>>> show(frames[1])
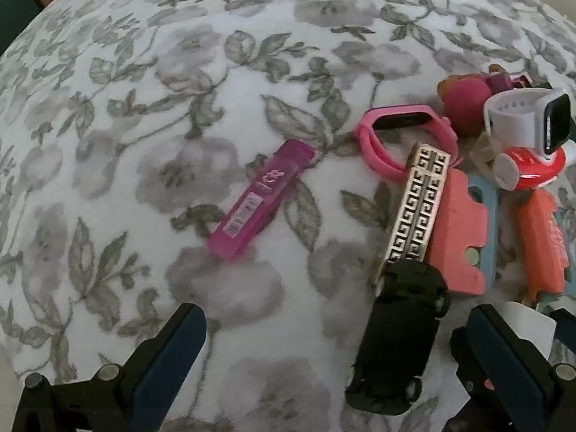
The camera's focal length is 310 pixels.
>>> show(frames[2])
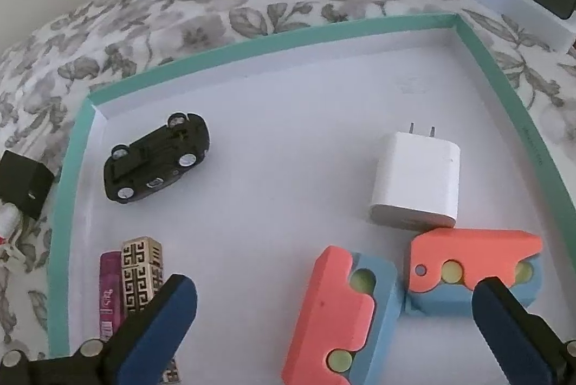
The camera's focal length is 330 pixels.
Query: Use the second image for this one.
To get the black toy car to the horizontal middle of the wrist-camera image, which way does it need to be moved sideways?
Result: right
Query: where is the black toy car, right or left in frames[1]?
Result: right
